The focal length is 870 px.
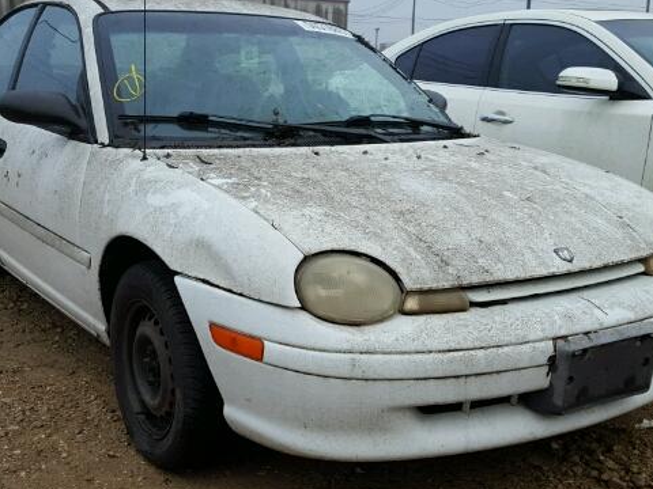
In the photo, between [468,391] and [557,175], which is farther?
[557,175]

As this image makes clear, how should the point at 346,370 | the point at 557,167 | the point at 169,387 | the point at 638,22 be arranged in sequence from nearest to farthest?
the point at 346,370, the point at 169,387, the point at 557,167, the point at 638,22

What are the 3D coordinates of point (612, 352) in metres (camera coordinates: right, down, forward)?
(0.79, 0.30, 2.42)

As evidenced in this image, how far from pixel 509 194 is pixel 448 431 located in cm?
88

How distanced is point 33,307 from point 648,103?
3372mm

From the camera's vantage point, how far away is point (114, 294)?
2927 mm

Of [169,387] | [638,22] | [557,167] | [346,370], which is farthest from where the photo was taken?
[638,22]

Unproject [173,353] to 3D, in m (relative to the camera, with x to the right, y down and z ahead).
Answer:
(-0.45, 0.32, 2.57)

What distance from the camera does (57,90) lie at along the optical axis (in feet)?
11.6

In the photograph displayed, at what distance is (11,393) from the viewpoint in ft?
11.2

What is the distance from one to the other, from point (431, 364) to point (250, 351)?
0.48 meters

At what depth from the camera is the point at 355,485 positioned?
274cm

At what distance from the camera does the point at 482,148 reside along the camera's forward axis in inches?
136

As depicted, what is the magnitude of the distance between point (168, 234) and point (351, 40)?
1.85 metres

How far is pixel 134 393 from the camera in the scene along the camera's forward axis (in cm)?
295

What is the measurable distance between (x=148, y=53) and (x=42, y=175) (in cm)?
63

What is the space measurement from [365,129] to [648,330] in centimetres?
138

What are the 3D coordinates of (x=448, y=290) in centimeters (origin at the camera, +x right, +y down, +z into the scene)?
(33, 12, 236)

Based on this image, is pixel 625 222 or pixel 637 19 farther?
pixel 637 19

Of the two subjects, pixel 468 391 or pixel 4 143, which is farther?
pixel 4 143

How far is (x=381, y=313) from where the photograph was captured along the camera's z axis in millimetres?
2289

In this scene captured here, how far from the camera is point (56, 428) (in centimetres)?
312

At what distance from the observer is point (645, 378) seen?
2.53 meters
